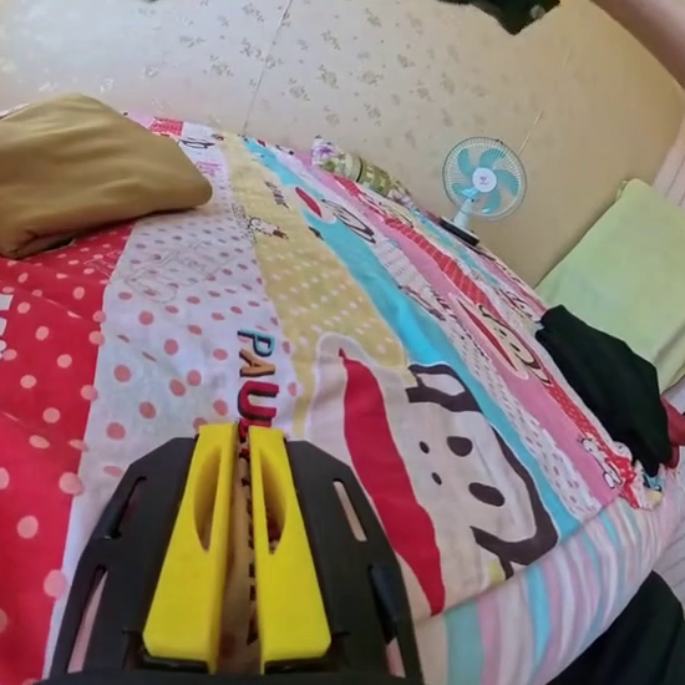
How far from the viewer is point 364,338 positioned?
1.031ft

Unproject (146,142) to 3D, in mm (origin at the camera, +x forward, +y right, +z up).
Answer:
(366, -217, 264)

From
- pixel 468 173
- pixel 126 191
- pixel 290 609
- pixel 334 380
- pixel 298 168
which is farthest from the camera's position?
pixel 468 173

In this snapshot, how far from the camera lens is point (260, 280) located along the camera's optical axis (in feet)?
1.021

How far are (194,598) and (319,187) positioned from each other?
1.036 metres

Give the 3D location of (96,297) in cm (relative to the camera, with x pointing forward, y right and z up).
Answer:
(19.3, -15.5, 3.8)

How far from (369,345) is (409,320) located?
119 mm

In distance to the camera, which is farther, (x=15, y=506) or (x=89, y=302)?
(x=89, y=302)

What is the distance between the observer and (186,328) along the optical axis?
0.207 metres

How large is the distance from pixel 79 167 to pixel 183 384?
0.971ft

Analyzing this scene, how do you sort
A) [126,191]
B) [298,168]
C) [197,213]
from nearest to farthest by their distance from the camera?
[126,191], [197,213], [298,168]

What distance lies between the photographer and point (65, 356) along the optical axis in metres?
0.143

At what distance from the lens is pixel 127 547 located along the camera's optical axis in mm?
58

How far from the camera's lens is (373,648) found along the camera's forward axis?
2.01 inches

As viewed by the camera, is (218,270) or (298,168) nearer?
(218,270)

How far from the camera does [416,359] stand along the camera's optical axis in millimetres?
337

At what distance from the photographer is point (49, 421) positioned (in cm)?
11.2

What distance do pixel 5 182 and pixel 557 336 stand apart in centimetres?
102.6

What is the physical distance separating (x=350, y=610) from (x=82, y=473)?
0.103 meters

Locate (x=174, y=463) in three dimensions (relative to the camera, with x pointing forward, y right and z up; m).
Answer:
(0.088, -0.047, -0.034)

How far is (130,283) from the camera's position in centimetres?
22.3

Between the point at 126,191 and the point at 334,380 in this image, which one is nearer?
the point at 334,380
